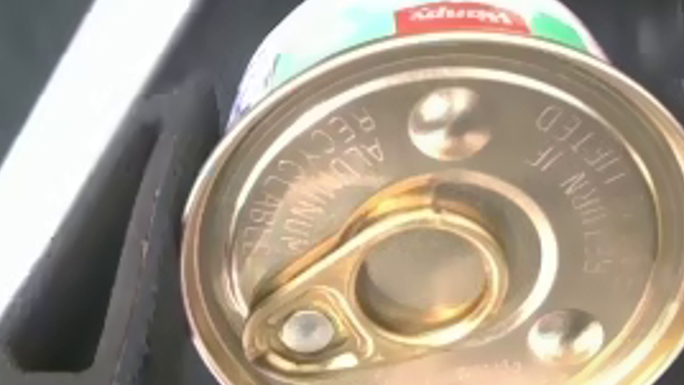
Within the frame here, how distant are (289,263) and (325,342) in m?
0.014

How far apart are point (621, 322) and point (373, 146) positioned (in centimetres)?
4.4

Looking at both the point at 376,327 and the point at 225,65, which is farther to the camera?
the point at 225,65

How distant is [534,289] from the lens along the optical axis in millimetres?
114

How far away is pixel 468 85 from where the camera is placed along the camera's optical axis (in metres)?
0.100

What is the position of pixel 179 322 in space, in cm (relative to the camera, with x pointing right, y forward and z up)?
(-2.0, 10.4, -1.6)

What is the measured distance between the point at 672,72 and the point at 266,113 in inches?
5.46

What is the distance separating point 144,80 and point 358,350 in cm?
11.6

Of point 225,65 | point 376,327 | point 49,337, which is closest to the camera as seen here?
point 49,337

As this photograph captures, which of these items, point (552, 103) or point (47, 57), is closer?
point (552, 103)

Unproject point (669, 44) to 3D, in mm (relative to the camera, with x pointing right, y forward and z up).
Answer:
(81, 200, 37)

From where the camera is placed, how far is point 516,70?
98 mm

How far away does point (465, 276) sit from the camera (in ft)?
0.372

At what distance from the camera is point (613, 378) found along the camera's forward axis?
119mm

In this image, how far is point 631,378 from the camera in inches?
4.68

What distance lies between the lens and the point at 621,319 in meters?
0.115

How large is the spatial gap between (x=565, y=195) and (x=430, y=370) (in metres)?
0.033

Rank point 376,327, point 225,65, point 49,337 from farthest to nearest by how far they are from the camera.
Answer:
point 225,65 → point 376,327 → point 49,337

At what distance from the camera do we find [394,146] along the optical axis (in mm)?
104

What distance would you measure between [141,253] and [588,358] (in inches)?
2.53

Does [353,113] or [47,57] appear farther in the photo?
[47,57]

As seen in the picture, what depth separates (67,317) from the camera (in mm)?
94

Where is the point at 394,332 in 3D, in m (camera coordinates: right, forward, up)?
(0.007, 0.117, -0.019)
